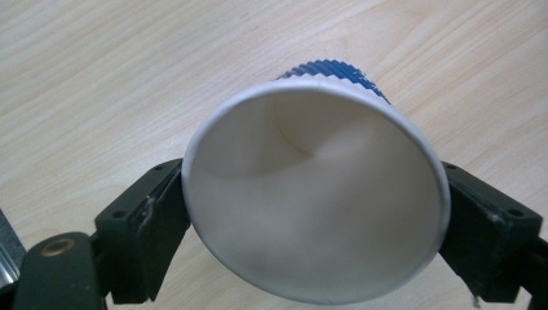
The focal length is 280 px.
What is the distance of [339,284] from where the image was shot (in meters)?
0.089

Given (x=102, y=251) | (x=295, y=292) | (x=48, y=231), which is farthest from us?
(x=48, y=231)

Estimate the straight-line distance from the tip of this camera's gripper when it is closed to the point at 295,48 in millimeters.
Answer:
99

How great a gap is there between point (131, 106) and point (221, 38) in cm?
7.2

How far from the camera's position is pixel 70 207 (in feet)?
0.569

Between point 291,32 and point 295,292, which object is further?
point 291,32

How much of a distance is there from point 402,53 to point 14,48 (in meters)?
0.245

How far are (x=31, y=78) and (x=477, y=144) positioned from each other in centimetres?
28.5

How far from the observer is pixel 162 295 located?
0.173 meters

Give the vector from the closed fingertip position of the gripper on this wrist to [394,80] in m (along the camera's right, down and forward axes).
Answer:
(0.067, -0.055, 0.064)

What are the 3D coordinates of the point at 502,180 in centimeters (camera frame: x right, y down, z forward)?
(14.4, 1.6, 17.6)

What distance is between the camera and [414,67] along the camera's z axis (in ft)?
0.584

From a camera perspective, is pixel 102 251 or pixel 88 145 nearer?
pixel 102 251

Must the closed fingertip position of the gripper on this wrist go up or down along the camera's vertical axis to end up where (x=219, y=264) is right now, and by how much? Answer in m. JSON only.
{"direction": "down", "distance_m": 0.060}

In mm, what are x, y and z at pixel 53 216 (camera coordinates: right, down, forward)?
(-137, 38, 173)

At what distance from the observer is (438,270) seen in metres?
0.174

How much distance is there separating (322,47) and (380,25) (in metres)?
0.040

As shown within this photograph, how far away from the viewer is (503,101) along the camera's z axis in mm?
178

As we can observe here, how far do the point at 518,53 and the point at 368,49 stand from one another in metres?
0.097

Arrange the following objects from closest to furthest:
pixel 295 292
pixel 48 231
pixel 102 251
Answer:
pixel 102 251, pixel 295 292, pixel 48 231

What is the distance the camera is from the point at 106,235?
0.202 feet

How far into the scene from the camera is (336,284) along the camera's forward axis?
0.089 m

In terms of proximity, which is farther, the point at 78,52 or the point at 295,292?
the point at 78,52

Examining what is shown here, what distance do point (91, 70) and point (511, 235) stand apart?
0.215 m

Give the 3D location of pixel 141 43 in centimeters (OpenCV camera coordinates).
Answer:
(-8.4, -7.1, 17.7)

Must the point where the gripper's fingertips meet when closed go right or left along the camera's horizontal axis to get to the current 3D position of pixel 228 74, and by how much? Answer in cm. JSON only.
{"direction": "left", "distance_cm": 3.9}

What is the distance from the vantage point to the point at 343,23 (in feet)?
0.586
